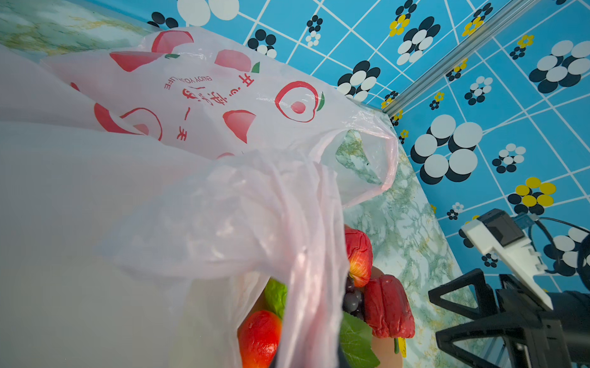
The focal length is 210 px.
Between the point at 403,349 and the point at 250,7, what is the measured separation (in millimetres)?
661

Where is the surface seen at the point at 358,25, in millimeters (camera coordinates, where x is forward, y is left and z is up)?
(495, -158, 368)

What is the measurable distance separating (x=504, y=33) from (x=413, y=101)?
0.952ft

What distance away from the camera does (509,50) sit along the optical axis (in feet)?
1.794

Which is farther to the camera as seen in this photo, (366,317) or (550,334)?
(366,317)

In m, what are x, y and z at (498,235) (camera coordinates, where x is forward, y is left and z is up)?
(0.225, -0.224, -0.053)

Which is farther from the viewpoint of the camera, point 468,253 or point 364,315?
point 468,253

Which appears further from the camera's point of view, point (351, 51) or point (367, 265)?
point (351, 51)

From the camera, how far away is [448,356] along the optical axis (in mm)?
451

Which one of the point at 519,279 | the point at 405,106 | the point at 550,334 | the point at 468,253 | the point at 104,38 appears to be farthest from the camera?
the point at 405,106

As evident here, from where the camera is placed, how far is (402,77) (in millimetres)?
697

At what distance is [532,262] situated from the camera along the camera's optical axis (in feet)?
0.710

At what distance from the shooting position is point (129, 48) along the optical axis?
32.7cm

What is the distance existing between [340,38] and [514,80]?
509 millimetres

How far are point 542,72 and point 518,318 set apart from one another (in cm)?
66.3

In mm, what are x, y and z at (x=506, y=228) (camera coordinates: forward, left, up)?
(222, -231, -45)

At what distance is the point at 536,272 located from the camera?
0.702 feet

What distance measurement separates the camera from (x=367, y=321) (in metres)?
0.290

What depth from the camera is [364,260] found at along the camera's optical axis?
0.278 metres

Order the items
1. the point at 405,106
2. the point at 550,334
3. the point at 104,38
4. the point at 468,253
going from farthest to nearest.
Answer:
the point at 405,106
the point at 468,253
the point at 104,38
the point at 550,334

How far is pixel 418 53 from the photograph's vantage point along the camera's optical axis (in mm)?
616

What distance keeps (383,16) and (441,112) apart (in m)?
0.394

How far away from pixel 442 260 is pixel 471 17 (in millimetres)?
645
